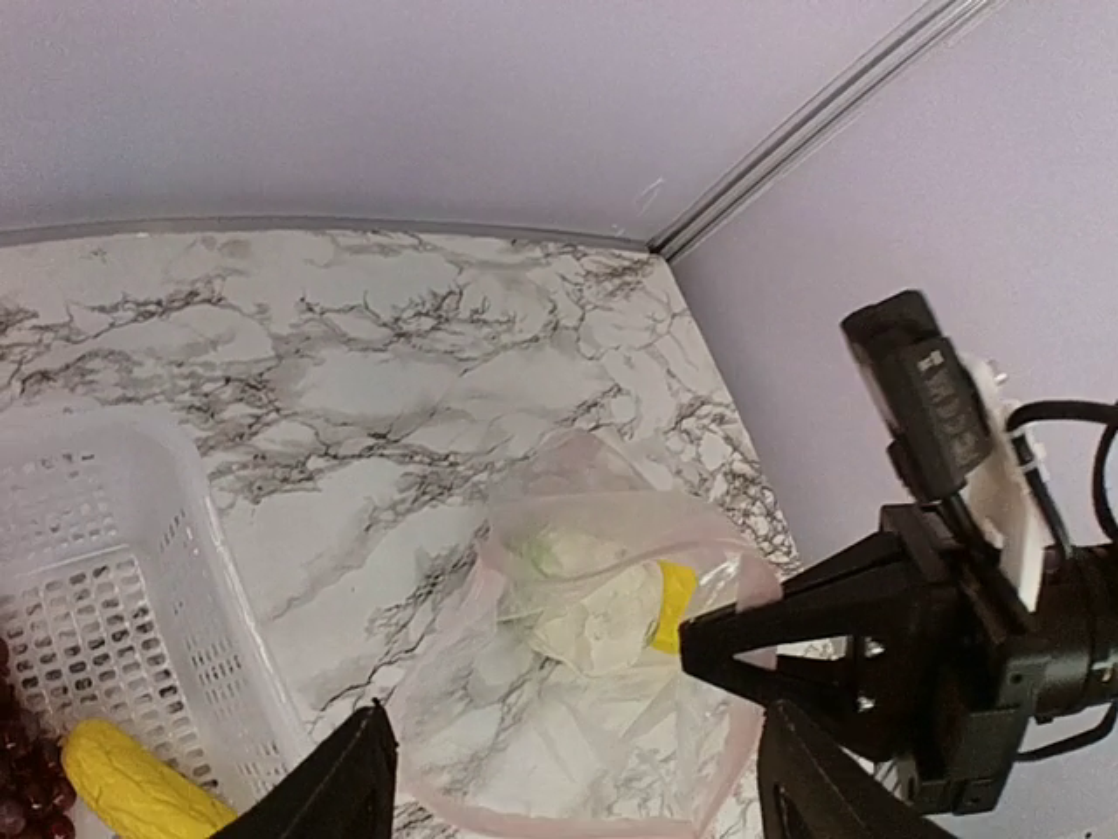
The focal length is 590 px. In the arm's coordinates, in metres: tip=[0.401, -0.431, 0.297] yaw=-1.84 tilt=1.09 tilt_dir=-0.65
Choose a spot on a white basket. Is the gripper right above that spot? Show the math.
White basket: pixel (126, 619)
Spot straight below the gripper: (303, 728)
Gap right in the picture ~ -0.114 m
Gap up in the picture ~ 0.040 m
Picture right, in the arm's axes = (cos(yaw), sin(yaw)) = (cos(-1.84), sin(-1.84)) = (-0.266, -0.964)
Picture up, in the arm's axes = (-sin(yaw), cos(yaw)) = (0.964, -0.266)
Move = gap right * picture right + gap up * picture up = -0.114 * (-0.266, -0.964) + 0.040 * (0.964, -0.266) = (0.069, 0.099) m
Target = tip + move = (0.401, -0.431) + (0.069, 0.099) = (0.470, -0.332) m
Length of the move = sqrt(0.069**2 + 0.099**2) = 0.121 m
Lined up (within 0.02 m)? 0.121 >= 0.02, so no
